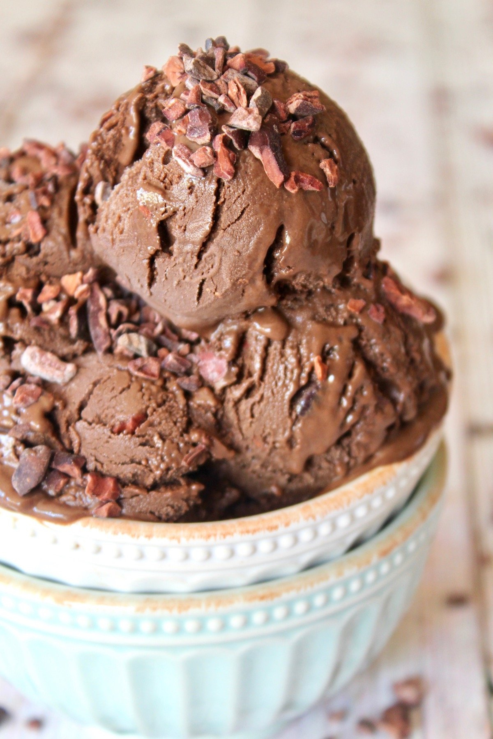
Estimate, in the real 3D scene, the distance from the cacao nib at <31, 469> to the spot at pixel <141, 132>. No need to be exact.
My estimate is 0.07 metres.
Estimate, in the real 3D scene, the distance from the spot at pixel <125, 535> to the chocolate ice cream scoop at <225, 185>. No need to be exact.
My estimate is 0.07 metres.
Estimate, in the real 3D scene, the distance from the spot at pixel <227, 313> to the spot at pixel <91, 590>. No need to be exact.
My estimate is 0.06 metres.
